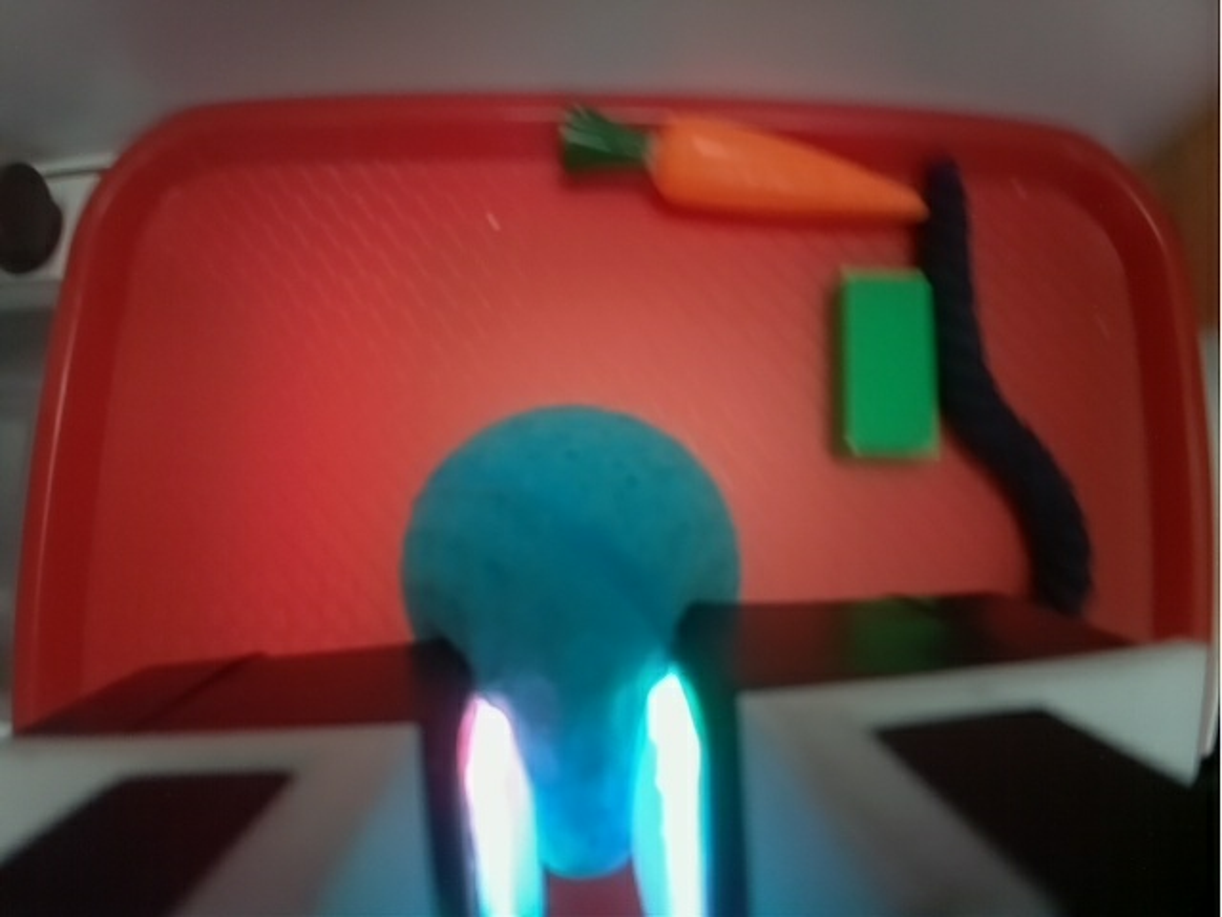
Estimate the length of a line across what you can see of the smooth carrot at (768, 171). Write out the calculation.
True span ≈ 12.4 cm
Endpoints: (561, 146), (914, 190)
Span in pixels = sqrt((914 - 561)^2 + (190 - 146)^2) = 356 px
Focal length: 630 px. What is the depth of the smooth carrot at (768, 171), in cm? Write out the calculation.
Depth = focal length * true span / span in pixels = 630 * 12.4 / 356 = 21.9 cm
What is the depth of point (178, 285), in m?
0.227
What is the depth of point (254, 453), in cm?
21.7
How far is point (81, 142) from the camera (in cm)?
23.3
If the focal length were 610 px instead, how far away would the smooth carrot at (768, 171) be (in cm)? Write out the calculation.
Depth = focal length * true span / span in pixels = 610 * 12.4 / 356 = 21.2 cm
